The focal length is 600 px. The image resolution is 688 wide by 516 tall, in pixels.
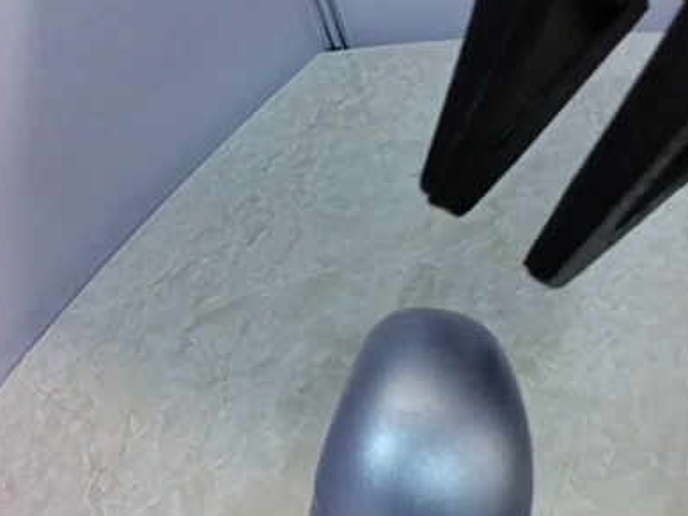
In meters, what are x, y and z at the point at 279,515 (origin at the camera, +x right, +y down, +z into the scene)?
(-0.042, 0.159, 0.351)

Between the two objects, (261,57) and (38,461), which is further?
(261,57)

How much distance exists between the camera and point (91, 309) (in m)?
0.595

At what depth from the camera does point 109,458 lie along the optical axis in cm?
43.2

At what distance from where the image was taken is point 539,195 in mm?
497

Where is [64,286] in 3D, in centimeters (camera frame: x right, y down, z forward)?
(-31.6, 3.3, 63.4)

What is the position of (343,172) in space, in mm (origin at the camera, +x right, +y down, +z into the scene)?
(-1, -89, 631)

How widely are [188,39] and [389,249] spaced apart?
17.25 inches

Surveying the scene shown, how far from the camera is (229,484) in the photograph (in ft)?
1.247

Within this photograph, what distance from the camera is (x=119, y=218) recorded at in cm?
69.0

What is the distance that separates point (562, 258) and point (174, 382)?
432 millimetres

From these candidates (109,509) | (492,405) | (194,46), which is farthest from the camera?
(194,46)

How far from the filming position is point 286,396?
0.424m

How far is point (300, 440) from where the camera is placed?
1.278 feet

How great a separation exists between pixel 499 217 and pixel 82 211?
456mm

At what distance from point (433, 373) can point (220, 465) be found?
0.358m

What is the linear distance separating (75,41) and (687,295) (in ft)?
2.131

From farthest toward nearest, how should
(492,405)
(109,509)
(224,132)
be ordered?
(224,132) → (109,509) → (492,405)

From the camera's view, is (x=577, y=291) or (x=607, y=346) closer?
(x=607, y=346)

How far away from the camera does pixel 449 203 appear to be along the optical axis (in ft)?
0.341

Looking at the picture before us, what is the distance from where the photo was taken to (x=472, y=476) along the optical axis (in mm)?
64

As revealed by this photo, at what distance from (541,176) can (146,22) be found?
19.88 inches
